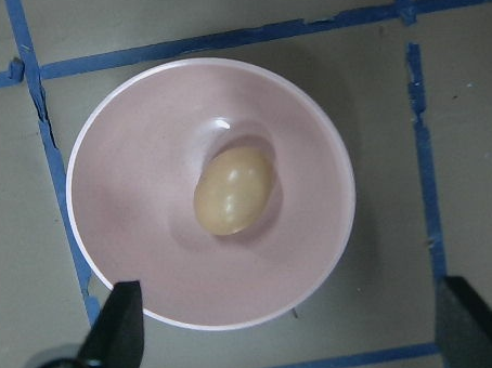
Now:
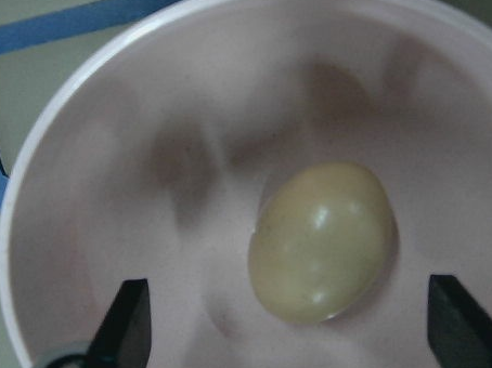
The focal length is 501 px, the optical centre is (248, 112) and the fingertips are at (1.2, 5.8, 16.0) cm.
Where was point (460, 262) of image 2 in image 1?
[305, 202]
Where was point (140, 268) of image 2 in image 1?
[133, 203]
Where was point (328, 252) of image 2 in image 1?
[235, 193]
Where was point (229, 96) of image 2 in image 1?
[188, 109]
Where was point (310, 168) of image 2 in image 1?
[228, 149]
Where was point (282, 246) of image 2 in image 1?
[211, 189]
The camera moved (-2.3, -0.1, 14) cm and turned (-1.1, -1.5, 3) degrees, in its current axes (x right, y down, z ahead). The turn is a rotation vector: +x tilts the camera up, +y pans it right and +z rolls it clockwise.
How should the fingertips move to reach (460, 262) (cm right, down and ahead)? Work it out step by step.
Same point in image 1: (305, 202)
Lens distortion: small
Without the rotation = (305, 202) rotated by (1.1, 1.5, -3) degrees = (323, 189)
Disparity in x = 323 − 460 = -137 px
Pixels from centre = 323 − 248 = 75 px
Depth = (focal length × move right − pixels from centre × move ahead) / disparity = (501 × (-2.3) − 75 × 14) / (-137) = (-1152.3 − 1050) / (-137) = -2202.3 / (-137) = 16.1 cm
Right of the camera = (x − centre x) × depth / focal length = (460 − 248) × 16.1 / 501 = 6.8 cm
Down from the camera = (y − centre y) × depth / focal length = (262 − 112) × 16.1 / 501 = 4.8 cm
Offset = (right, down, depth) − fingertips = (6.8, 4.8, 16.1) − (1.2, 5.8, 16.0) = (5.6, -1.0, 0.1) cm
Between the fingers? no
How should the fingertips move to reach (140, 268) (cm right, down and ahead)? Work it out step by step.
Same point in image 1: (133, 203)
Lens distortion: small
Without the rotation = (133, 203) rotated by (1.1, 1.5, -3) degrees = (152, 198)
Disparity in y = 198 − 268 = -70 px
Pixels from centre = 198 − 112 = 86 px
Depth = (focal length × move down − pixels from centre × move ahead) / disparity = (501 × (-0.1) − 86 × 14) / (-70) = (-50.1 − 1204) / (-70) = -1254.1 / (-70) = 17.9 cm
Right of the camera = (x − centre x) × depth / focal length = (140 − 248) × 17.9 / 501 = -3.9 cm
Down from the camera = (y − centre y) × depth / focal length = (268 − 112) × 17.9 / 501 = 5.6 cm
Offset = (right, down, depth) − fingertips = (-3.9, 5.6, 17.9) − (1.2, 5.8, 16.0) = (-5.1, -0.2, 1.9) cm
Between the fingers? no
